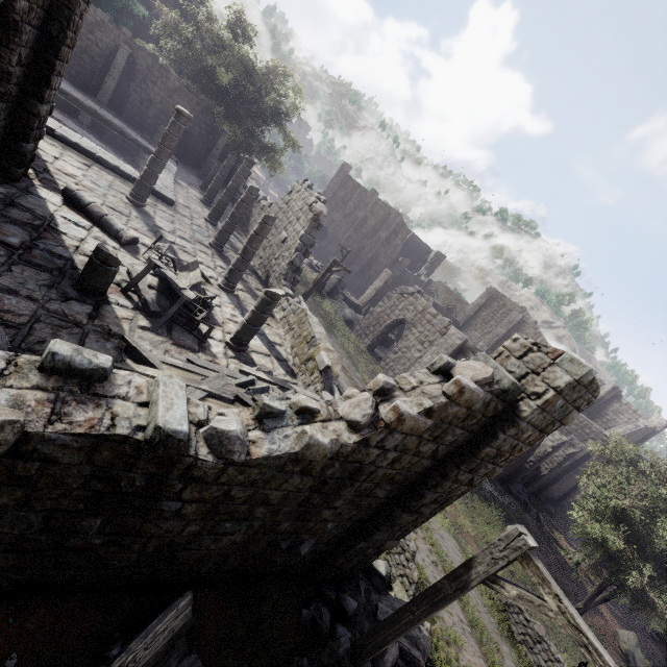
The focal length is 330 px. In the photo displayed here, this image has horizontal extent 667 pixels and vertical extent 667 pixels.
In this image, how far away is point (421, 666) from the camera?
24.9 feet

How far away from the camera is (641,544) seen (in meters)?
13.3

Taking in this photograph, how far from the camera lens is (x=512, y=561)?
4.49 metres

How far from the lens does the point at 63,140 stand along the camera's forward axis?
42.6 feet

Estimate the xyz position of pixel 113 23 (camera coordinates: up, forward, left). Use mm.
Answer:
(19712, 21203, 14014)

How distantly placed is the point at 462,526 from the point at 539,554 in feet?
26.7

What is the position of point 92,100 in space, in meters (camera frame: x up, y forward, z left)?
(15.02, 21.50, 15.55)

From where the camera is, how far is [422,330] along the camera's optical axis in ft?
76.9

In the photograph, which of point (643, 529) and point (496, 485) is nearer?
point (643, 529)

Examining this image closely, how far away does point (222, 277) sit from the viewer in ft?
41.7

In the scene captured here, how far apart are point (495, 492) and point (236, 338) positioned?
20.5 metres

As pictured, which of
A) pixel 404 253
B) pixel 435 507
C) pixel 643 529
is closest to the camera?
pixel 435 507

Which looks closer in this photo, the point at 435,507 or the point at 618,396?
the point at 435,507

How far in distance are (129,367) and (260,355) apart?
171 inches

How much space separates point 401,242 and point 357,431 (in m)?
45.8

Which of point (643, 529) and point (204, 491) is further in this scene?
point (643, 529)

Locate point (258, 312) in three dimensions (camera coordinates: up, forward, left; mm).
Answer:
(610, 9516, 2126)

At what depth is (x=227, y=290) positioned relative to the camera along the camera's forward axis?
41.5 ft

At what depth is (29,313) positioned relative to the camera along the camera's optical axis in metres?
6.18

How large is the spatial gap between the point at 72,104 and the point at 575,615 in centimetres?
2766

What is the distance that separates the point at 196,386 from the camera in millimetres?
7023

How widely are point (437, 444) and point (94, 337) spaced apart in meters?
6.99

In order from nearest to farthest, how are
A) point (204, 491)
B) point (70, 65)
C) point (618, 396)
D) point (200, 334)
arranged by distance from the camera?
1. point (204, 491)
2. point (200, 334)
3. point (70, 65)
4. point (618, 396)
